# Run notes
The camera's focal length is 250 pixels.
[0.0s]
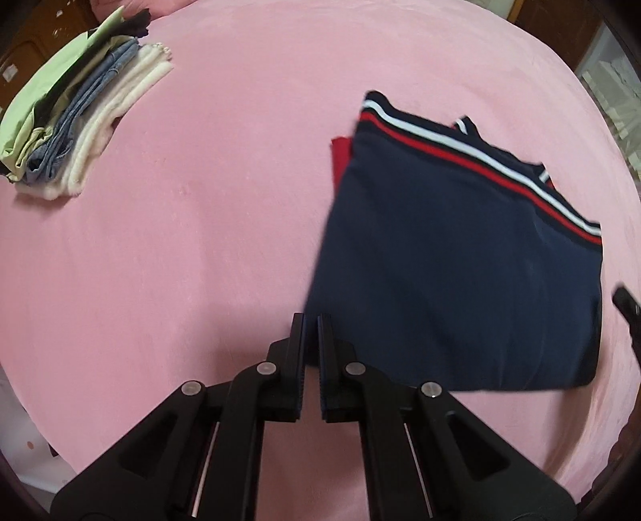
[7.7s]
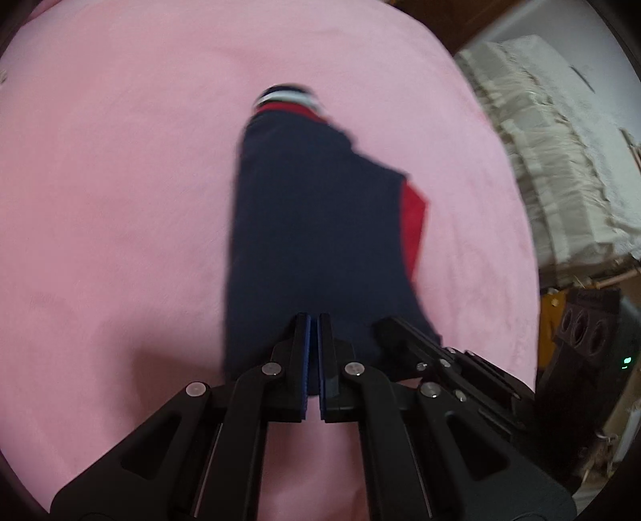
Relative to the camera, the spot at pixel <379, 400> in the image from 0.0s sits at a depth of seven centimetres.
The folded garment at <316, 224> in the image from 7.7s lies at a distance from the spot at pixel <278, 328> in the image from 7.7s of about seven centimetres.
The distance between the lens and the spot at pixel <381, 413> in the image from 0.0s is six centimetres.
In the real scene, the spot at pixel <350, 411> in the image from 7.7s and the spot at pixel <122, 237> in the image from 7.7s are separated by fifteen centimetres, point to point.
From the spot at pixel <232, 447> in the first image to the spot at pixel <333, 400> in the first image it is four centimetres.
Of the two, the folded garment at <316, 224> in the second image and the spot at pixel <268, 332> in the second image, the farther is the folded garment at <316, 224> in the second image.
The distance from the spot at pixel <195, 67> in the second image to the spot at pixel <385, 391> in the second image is twenty-nine centimetres.
